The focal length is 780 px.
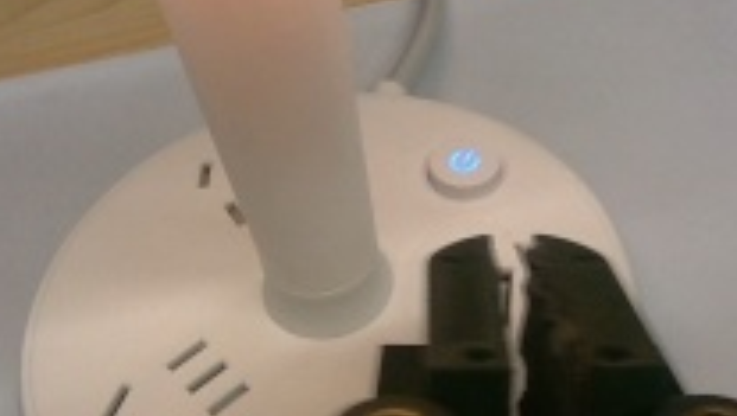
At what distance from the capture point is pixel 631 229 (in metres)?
0.187

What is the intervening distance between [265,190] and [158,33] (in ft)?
0.700

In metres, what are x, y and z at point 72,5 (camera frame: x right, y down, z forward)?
(-0.115, -0.079, 0.322)

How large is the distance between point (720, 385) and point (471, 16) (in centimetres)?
14.7

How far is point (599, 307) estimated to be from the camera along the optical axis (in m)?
0.089

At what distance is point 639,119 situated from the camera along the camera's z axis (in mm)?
213

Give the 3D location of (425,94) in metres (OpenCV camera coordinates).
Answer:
(0.017, -0.033, 0.230)

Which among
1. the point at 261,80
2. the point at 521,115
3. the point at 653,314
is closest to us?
the point at 261,80

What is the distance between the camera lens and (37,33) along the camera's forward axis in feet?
1.021

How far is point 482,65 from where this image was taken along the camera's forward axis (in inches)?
9.32

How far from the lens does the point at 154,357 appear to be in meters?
0.141

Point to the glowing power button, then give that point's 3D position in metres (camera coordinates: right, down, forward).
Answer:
[461,168], at (0.020, -0.008, 0.163)

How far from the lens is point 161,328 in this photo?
0.477 feet

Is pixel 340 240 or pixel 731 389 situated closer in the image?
pixel 340 240

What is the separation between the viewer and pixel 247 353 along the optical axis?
0.457 feet

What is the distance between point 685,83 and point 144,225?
0.510ft

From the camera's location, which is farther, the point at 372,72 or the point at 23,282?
the point at 372,72

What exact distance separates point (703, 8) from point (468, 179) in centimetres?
13.4
